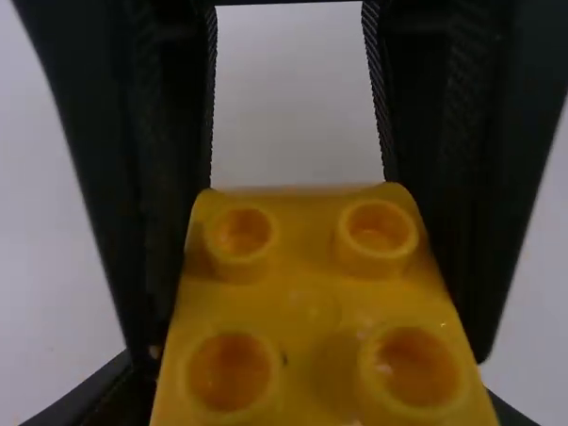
Question: Required end-effector translation to the studded yellow block located at 313,309?
Answer: 0.5 centimeters to the right, 3.6 centimeters up, 2.6 centimeters back.

